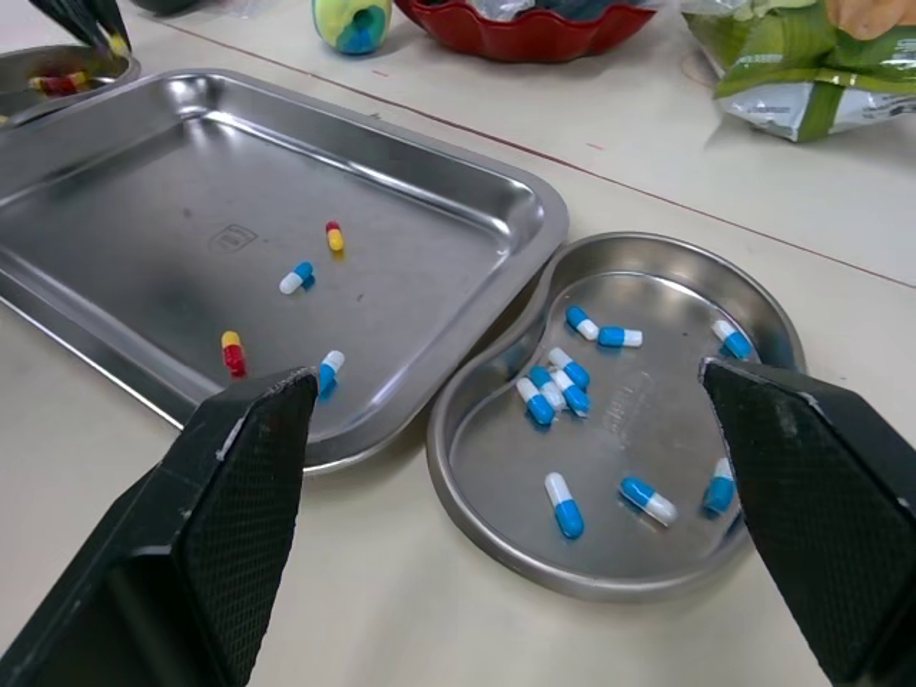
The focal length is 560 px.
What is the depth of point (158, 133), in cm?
37.1
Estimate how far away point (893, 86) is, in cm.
31.7
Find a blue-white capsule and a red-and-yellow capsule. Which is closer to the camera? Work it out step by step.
Blue-white capsule: pixel (567, 514), depth ≈ 18.7 cm
Red-and-yellow capsule: pixel (234, 354), depth ≈ 23.5 cm
Comparison: 18.7 < 23.5
Answer: blue-white capsule
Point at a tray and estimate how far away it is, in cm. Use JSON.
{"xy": [650, 428], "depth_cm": 22.0}
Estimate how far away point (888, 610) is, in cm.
6.1
